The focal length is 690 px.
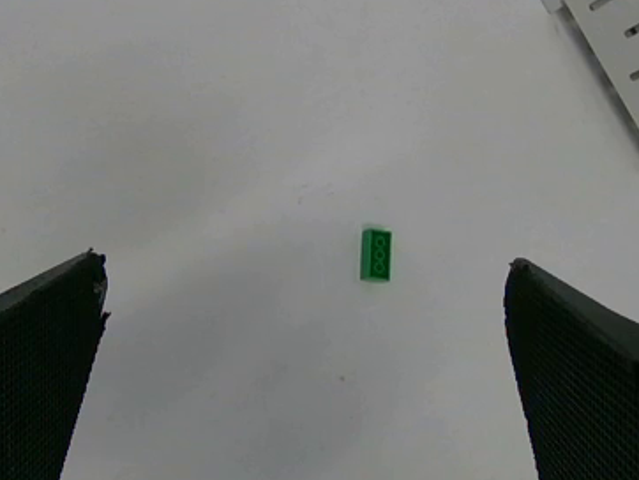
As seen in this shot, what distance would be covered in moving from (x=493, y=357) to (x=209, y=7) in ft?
0.963

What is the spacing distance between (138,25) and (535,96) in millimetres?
298

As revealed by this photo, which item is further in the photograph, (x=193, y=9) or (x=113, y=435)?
(x=193, y=9)

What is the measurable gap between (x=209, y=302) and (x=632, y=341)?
318 millimetres

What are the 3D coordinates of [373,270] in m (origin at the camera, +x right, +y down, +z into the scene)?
(0.033, 0.019, 0.432)

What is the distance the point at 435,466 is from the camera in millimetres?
435

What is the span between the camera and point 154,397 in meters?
0.376

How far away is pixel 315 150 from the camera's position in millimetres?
438

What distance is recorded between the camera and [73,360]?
0.442 feet

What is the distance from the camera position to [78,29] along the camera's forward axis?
39.1 centimetres

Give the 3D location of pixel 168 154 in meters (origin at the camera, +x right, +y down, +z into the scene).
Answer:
(-0.088, -0.050, 0.400)

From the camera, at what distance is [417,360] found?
0.442 metres

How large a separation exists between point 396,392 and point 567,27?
32.9 centimetres

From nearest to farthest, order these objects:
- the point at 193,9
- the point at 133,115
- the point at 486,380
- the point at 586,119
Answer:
the point at 133,115 → the point at 193,9 → the point at 486,380 → the point at 586,119

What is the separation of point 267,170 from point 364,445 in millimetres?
174

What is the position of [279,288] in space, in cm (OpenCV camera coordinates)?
(-2.3, 2.8, 41.4)

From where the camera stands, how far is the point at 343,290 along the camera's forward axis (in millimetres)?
430

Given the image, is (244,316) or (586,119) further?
(586,119)

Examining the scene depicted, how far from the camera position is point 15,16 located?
1.241ft

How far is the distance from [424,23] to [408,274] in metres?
0.184

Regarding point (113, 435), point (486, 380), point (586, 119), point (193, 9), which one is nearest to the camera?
point (113, 435)

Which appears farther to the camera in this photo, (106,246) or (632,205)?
(632,205)

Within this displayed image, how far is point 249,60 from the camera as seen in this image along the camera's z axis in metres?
0.431
